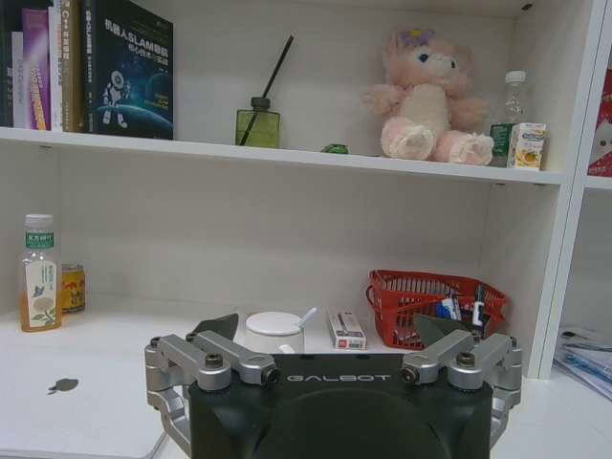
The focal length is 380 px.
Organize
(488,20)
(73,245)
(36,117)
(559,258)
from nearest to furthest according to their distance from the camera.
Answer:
1. (559,258)
2. (36,117)
3. (488,20)
4. (73,245)

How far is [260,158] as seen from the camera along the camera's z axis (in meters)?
0.583

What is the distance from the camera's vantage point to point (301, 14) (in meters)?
0.775

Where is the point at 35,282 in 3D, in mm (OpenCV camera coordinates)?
(-464, 79, 637)

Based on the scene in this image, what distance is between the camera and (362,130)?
0.810 metres

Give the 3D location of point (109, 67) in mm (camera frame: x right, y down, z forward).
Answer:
(-344, -294, 648)

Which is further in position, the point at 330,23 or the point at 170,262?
the point at 170,262

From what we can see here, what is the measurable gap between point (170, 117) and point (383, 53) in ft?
1.499

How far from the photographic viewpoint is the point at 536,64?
67.9 centimetres

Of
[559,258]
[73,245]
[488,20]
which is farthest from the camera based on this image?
[73,245]

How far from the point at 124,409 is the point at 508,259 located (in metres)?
0.688

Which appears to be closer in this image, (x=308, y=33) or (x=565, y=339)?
(x=565, y=339)

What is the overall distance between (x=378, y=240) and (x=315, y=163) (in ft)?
1.044

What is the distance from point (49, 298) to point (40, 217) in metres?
0.143

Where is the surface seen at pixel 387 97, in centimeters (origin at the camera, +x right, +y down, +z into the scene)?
(14.9, -25.8, 69.5)

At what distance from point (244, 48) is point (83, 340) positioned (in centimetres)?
64.3

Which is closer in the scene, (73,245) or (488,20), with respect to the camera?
(488,20)

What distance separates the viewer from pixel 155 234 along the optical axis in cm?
84.9

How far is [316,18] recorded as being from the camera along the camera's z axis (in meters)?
0.776

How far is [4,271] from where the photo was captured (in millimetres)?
705

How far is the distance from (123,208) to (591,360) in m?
0.960

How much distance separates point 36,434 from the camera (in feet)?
1.299

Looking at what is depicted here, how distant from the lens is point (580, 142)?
1.892ft
